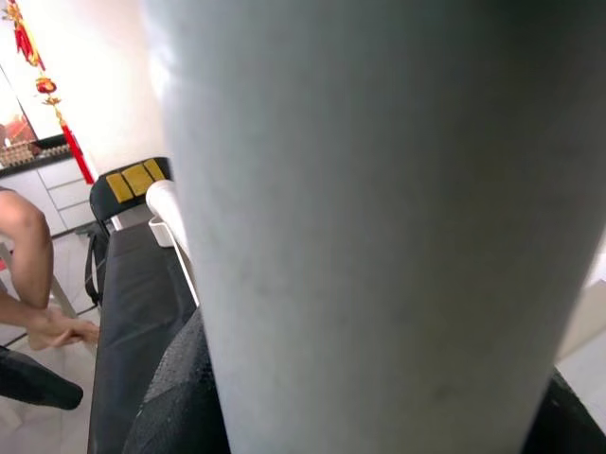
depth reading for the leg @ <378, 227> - 44 millimetres.
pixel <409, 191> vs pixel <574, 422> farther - Pixel <574, 422>.
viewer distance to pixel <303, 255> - 48 millimetres.
